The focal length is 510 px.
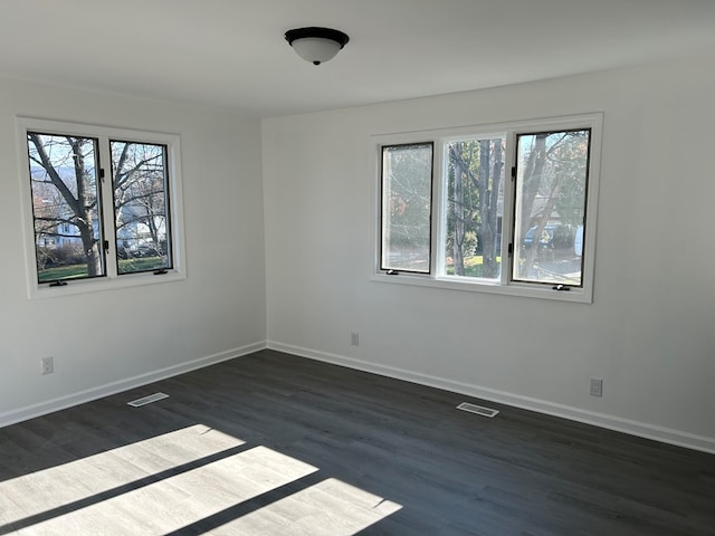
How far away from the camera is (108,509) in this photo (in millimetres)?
2639

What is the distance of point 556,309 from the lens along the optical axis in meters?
3.74

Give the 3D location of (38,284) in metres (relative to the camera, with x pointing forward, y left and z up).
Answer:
(3.79, 2.38, -0.12)

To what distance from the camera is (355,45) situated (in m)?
2.83

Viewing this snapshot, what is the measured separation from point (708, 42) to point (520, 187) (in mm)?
1428

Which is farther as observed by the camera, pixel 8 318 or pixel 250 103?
pixel 250 103

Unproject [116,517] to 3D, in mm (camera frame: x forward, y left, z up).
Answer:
(2574, 1219, -1264)

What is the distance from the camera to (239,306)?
5.30m

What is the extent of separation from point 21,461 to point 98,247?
1.71 m

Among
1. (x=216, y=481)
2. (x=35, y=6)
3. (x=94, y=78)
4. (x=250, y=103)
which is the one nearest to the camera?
(x=35, y=6)

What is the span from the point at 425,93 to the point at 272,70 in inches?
51.6

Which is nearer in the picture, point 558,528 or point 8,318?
point 558,528

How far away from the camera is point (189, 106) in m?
4.63

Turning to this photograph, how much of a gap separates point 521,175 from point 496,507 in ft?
7.76

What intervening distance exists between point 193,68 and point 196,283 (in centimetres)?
216

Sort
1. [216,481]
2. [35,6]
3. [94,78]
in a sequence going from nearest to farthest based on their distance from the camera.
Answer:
1. [35,6]
2. [216,481]
3. [94,78]

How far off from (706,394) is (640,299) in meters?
0.69

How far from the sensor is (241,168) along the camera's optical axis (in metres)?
5.18

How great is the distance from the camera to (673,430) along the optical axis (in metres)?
3.34

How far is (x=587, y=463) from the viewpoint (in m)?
3.10

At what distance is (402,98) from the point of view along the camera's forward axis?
170 inches

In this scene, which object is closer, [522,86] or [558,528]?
[558,528]

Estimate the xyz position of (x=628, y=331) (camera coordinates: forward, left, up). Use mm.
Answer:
(3459, -1843, -429)
